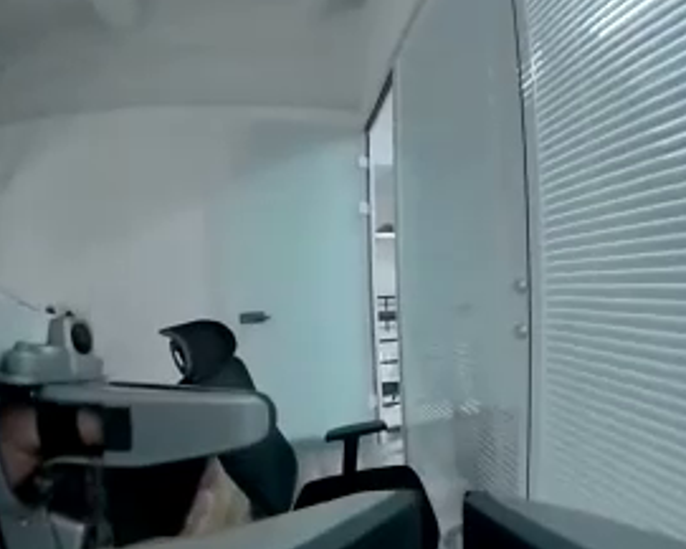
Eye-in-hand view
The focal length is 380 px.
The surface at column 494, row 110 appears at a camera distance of 0.9 m.
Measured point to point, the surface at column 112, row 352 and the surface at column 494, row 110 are 2.7 m apart.
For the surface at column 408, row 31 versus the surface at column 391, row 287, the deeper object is the surface at column 391, row 287.
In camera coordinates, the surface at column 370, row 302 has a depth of 2.7 m.
